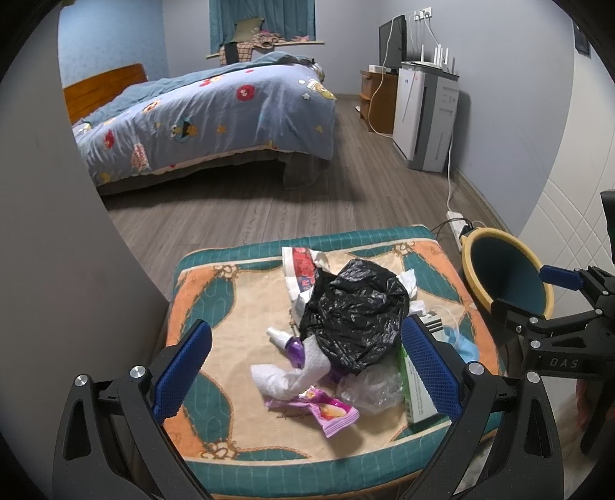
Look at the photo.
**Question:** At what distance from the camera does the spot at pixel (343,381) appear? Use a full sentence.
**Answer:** The distance from the camera to the spot at pixel (343,381) is 9.5 inches.

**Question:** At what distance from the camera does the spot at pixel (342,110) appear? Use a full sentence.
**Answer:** The distance from the camera to the spot at pixel (342,110) is 86.5 inches.

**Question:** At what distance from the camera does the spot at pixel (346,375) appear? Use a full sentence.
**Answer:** The distance from the camera to the spot at pixel (346,375) is 9.6 inches.

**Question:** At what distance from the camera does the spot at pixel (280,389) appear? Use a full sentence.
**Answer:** The distance from the camera to the spot at pixel (280,389) is 9.1 inches.

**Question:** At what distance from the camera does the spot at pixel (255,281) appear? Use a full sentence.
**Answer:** The distance from the camera to the spot at pixel (255,281) is 15.5 inches.

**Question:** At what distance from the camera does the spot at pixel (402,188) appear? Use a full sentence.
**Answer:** The distance from the camera to the spot at pixel (402,188) is 40.8 inches.

